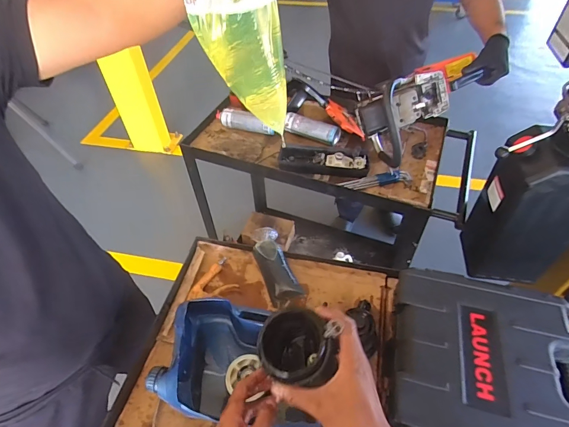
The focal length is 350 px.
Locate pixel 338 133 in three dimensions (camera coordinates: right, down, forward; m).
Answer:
(0.180, -0.267, 1.179)

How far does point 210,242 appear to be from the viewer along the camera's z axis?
2.973ft

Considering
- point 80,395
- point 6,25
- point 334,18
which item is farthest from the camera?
point 334,18

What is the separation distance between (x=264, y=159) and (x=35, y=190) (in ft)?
2.256

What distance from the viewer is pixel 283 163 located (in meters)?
1.101

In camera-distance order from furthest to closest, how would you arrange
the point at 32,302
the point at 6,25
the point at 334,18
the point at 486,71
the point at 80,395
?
the point at 334,18
the point at 486,71
the point at 80,395
the point at 32,302
the point at 6,25

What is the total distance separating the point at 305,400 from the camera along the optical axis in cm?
42.6

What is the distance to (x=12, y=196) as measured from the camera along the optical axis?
511 millimetres

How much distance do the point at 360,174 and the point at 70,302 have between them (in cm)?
80.2

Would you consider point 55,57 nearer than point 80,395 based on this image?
Yes

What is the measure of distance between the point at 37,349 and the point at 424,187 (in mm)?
979

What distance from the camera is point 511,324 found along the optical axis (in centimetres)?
62.9

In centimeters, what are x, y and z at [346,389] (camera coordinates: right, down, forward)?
(7.5, 21.3, 42.5)

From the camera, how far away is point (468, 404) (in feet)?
1.792

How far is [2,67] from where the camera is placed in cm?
45.6

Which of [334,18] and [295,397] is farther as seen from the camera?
[334,18]

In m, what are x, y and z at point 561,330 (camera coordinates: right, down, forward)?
(0.489, 0.207, 0.621)

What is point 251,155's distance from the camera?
1.167 meters

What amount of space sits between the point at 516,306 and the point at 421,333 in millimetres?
191

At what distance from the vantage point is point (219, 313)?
776mm

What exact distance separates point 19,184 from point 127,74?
6.214ft

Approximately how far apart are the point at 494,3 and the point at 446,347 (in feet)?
3.336

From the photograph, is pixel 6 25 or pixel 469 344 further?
pixel 469 344
